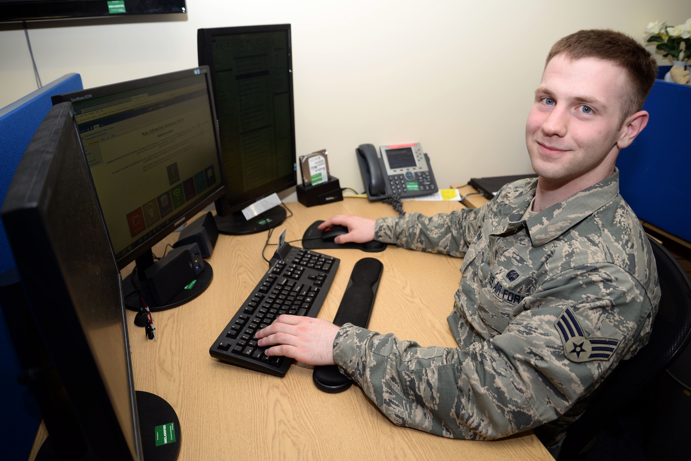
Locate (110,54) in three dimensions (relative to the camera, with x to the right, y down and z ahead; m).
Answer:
(-0.73, -0.54, 1.31)

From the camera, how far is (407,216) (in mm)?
1314

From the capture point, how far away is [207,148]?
1.19 meters

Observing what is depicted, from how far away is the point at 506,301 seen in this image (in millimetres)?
886

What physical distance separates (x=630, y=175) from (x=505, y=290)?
1.03 m

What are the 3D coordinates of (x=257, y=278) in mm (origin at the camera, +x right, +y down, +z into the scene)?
(-243, 131, 1163)

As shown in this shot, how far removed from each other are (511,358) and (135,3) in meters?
1.36

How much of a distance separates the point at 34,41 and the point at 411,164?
130 centimetres

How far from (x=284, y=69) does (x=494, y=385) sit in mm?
1111

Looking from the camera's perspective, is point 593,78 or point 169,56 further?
point 169,56

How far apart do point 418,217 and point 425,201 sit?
378mm

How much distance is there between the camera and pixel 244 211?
4.61 ft

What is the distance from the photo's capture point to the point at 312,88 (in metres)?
1.55

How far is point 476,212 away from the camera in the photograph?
1246mm

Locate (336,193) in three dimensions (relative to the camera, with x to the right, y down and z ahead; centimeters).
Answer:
(-4, -14, 164)

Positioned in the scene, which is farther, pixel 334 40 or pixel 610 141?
pixel 334 40

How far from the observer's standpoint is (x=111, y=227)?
0.86m

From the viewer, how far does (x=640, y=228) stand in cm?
86

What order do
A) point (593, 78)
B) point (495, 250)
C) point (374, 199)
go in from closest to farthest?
point (593, 78), point (495, 250), point (374, 199)

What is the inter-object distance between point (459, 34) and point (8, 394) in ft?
5.57

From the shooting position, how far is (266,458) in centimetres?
70

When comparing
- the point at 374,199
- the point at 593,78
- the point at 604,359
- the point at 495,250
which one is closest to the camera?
the point at 604,359

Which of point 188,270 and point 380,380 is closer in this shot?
point 380,380
